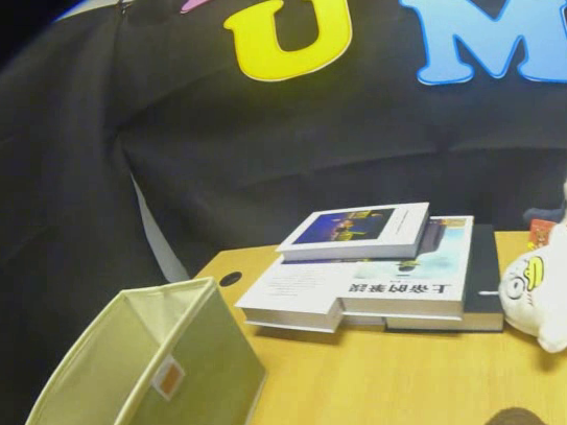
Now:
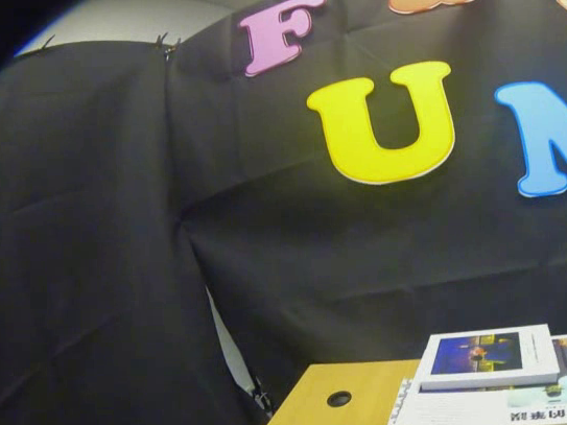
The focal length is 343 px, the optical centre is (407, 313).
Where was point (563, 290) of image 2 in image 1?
[467, 180]
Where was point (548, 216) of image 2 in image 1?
[450, 104]
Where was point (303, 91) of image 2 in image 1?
[223, 16]
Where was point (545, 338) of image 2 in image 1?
[419, 214]
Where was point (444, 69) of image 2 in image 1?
out of view
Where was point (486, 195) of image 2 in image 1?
[385, 86]
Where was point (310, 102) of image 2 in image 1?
[227, 24]
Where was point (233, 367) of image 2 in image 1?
[163, 262]
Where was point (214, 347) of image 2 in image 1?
[144, 248]
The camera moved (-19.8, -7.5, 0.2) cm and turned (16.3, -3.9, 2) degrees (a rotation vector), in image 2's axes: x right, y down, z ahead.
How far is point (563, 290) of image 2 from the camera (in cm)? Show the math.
Match in image 1: (467, 180)
Lens distortion: too large to triangulate
Depth by eye: about 74.9 cm
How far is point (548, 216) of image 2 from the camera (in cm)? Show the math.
Match in image 1: (450, 104)
Lens distortion: too large to triangulate
Depth by eye: about 68.8 cm
